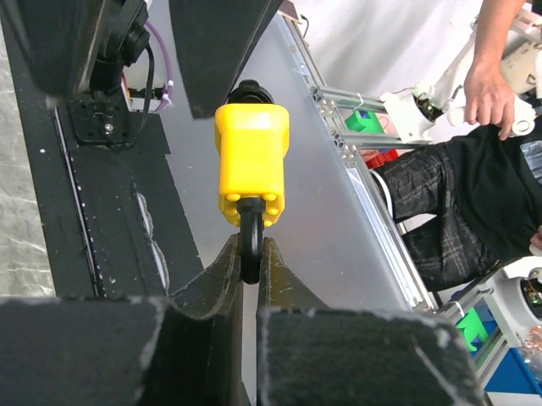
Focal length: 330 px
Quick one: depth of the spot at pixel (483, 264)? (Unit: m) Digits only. 0.820
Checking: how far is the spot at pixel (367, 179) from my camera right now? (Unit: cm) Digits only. 72.1
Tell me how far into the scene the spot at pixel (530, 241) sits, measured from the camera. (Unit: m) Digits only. 0.756
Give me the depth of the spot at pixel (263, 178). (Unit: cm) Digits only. 11.3
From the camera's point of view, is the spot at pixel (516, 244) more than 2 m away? No.
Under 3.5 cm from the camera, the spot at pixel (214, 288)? No.
